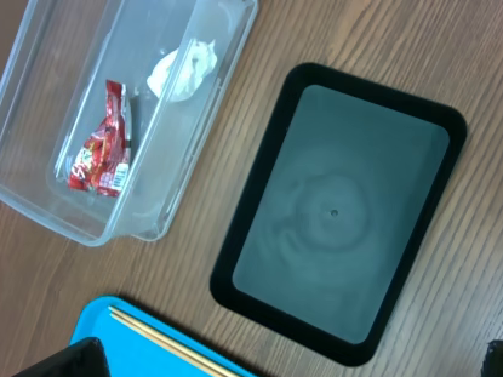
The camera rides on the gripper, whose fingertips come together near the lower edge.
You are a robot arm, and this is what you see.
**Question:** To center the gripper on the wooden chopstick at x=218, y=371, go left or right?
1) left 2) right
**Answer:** 1

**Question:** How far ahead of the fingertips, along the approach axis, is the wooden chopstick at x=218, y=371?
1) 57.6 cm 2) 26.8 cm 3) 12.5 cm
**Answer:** 2

